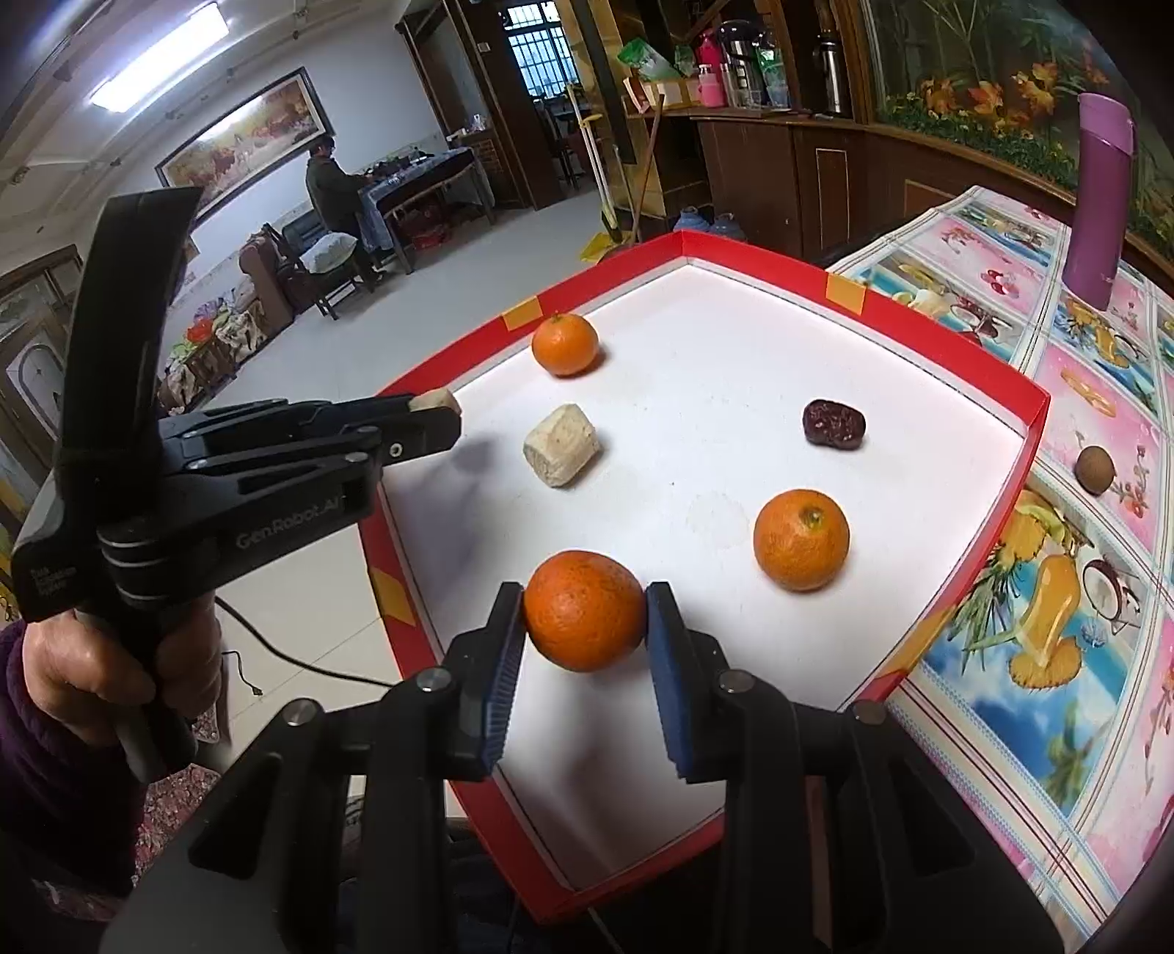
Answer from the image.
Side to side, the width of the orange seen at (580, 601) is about thirty millimetres.
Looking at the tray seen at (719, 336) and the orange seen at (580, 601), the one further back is the tray.
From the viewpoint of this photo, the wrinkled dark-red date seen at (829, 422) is one hundred fifty-three millimetres away.
